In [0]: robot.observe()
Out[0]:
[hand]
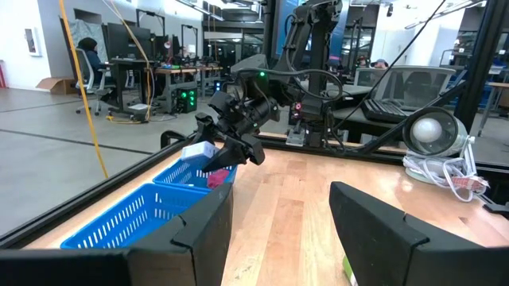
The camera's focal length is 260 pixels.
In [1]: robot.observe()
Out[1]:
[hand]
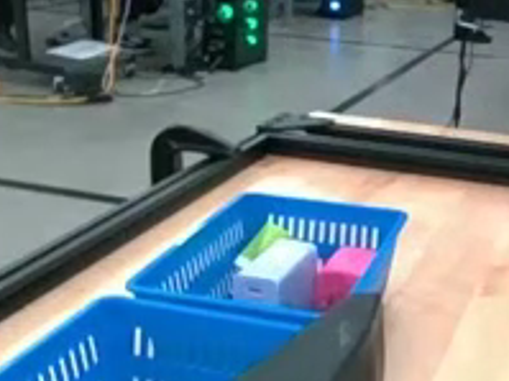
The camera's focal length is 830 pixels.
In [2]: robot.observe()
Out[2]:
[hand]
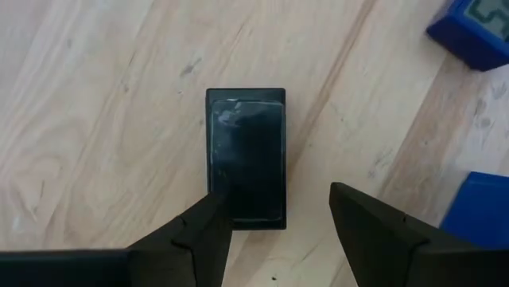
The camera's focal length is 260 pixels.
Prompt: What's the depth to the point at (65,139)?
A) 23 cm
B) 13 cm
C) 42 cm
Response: B)

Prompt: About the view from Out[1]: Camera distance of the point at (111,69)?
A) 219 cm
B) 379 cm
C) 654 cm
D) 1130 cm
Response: B)

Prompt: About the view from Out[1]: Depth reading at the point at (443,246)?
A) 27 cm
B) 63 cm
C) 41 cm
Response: B)

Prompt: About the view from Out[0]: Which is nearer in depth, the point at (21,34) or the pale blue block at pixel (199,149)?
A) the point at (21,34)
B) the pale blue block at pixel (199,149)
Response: B)

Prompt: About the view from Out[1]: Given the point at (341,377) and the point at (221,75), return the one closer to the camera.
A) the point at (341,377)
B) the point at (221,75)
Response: A)

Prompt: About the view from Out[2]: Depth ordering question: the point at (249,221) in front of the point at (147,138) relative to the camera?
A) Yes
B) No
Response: A)

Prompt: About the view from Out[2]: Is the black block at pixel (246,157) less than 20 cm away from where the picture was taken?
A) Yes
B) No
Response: A)

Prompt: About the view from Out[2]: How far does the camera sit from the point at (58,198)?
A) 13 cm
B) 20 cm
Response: A)

